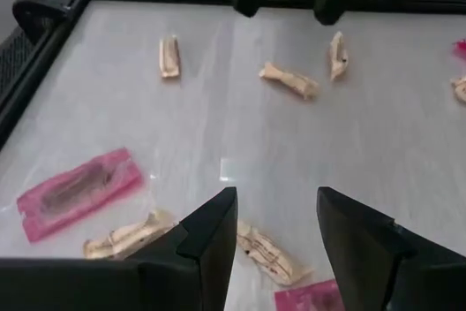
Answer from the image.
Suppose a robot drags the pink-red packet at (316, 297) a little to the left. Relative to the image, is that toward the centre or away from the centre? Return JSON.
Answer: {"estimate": "toward the centre"}
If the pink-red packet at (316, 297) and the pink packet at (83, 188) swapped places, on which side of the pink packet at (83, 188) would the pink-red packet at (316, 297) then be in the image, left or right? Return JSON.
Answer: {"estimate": "left"}
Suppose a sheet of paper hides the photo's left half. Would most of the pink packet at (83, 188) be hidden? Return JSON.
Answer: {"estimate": "yes"}
